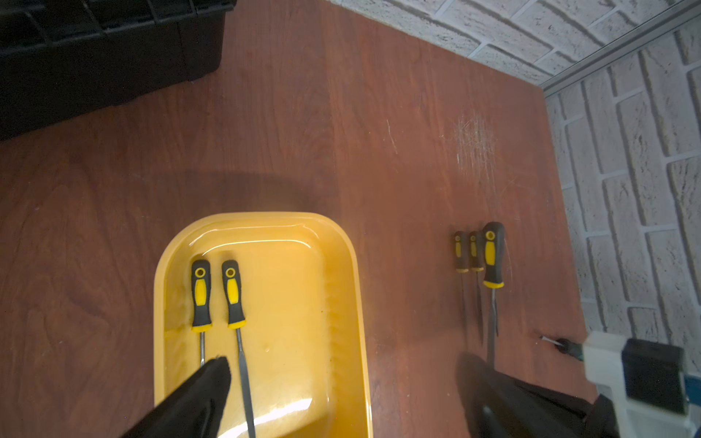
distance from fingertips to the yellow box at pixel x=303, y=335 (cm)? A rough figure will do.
about 20 cm
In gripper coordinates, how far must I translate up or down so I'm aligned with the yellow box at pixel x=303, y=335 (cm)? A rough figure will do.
14 cm down
